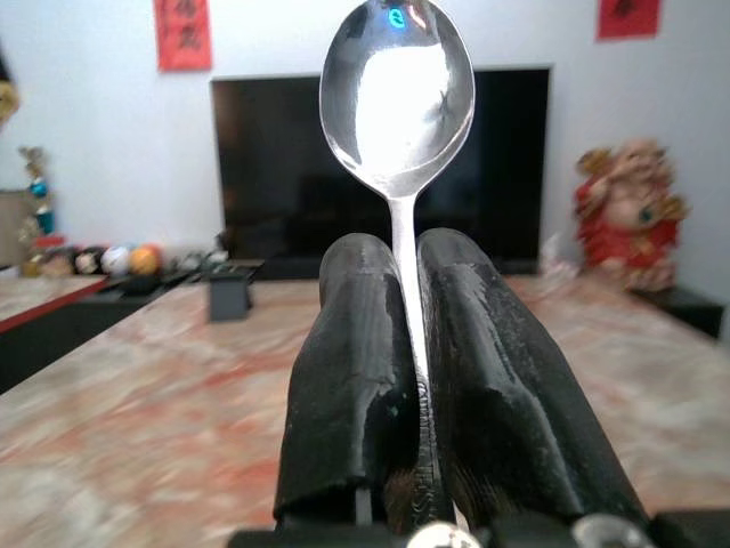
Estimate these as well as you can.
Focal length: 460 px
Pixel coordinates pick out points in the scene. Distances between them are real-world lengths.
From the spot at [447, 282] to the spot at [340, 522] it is 4 centimetres.
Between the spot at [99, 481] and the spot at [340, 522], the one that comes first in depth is the spot at [340, 522].
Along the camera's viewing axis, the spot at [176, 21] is 156 centimetres out.
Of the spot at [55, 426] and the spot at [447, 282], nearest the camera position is the spot at [447, 282].
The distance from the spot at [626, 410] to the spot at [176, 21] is 172 centimetres.
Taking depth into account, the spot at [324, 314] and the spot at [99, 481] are 39 centimetres apart.
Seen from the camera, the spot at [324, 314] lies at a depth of 7 centimetres.
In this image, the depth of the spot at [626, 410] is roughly 44 centimetres.
